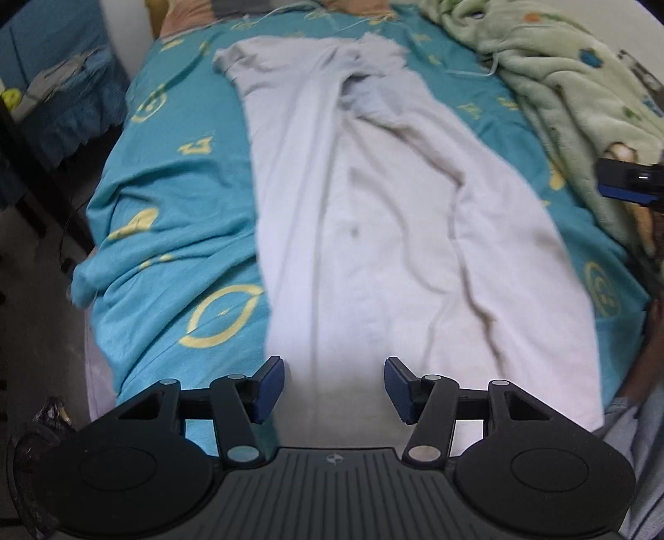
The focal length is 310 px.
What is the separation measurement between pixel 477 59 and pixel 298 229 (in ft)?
2.349

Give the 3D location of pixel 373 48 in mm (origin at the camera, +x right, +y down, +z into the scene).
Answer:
(66, -431, 427)

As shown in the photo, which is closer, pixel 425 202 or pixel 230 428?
pixel 230 428

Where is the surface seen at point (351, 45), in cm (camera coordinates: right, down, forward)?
(2.8, -43.8, 43.0)

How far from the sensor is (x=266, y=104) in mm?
323

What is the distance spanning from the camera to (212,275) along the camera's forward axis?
8.62 inches

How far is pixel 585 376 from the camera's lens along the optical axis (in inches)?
7.85

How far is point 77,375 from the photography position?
1.874ft

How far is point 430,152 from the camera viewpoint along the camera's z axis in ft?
0.922

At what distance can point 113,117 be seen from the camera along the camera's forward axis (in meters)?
0.660

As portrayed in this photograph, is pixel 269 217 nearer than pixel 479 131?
Yes

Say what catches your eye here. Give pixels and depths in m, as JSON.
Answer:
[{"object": "white shirt", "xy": [374, 216], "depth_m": 0.232}, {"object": "bed", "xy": [174, 200], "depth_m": 0.263}]

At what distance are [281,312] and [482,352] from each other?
146 millimetres

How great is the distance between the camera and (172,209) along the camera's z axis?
25.3 centimetres

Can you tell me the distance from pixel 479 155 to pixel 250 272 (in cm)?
26.1

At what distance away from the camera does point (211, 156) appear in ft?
0.940

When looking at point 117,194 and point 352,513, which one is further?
point 117,194

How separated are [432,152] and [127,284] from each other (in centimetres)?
31.3
